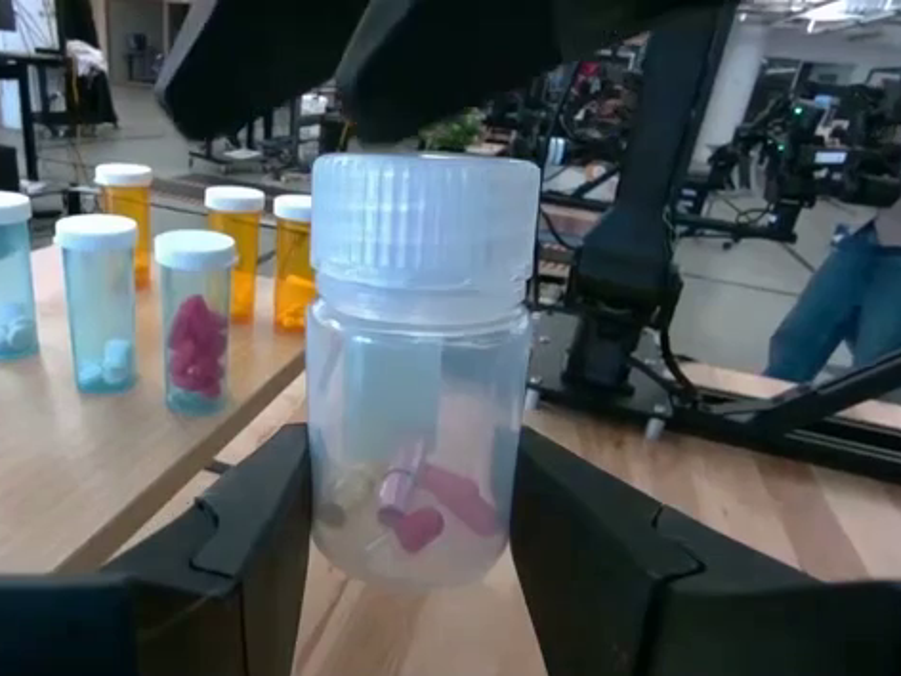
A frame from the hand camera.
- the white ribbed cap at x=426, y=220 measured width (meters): 0.017
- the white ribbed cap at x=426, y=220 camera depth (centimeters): 8.0
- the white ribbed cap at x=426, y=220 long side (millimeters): 31
